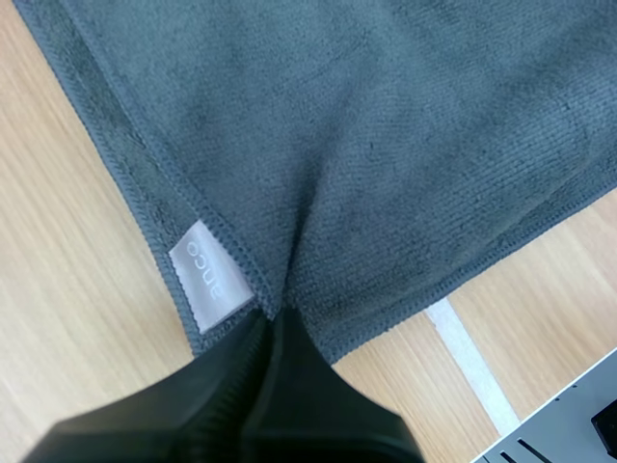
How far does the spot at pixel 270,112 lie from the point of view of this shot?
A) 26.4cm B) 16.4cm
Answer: B)
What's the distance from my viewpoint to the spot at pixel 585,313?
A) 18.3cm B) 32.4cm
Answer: A)
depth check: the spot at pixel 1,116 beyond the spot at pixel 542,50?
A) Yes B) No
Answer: B)
